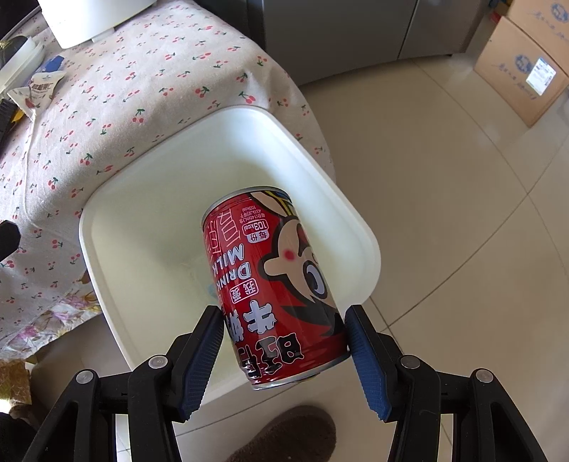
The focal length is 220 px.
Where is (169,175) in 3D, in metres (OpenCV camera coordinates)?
(-0.123, -0.067, 0.248)

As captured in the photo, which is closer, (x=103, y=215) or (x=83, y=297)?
(x=103, y=215)

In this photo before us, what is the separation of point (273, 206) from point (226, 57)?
7.25 inches

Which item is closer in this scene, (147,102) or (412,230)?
(147,102)

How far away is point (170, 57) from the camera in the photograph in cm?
19.6

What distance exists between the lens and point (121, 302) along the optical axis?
0.20 m

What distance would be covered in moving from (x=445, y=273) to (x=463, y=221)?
0.474 ft

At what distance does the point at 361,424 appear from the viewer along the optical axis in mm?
373

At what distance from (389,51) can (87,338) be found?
40.31 inches

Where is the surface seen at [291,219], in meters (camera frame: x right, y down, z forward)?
(0.003, -0.008, 0.107)

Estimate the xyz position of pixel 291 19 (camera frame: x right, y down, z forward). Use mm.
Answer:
(13, -396, 336)

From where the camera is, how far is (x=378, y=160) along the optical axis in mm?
511

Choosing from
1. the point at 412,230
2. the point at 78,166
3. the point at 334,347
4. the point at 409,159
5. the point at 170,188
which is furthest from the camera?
the point at 409,159

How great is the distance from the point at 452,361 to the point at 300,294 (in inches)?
20.67

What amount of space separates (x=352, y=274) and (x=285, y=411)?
1.107 feet

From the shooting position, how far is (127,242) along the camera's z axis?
0.874 ft

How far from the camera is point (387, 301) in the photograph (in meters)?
0.43

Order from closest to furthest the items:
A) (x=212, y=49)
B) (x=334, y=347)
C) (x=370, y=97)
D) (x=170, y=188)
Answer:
1. (x=334, y=347)
2. (x=212, y=49)
3. (x=170, y=188)
4. (x=370, y=97)

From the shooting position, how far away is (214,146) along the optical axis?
25.5 centimetres

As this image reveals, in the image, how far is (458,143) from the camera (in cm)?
55.6

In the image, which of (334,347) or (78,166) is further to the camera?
(78,166)

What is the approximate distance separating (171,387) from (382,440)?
0.53 m

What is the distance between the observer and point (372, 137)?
0.53 meters
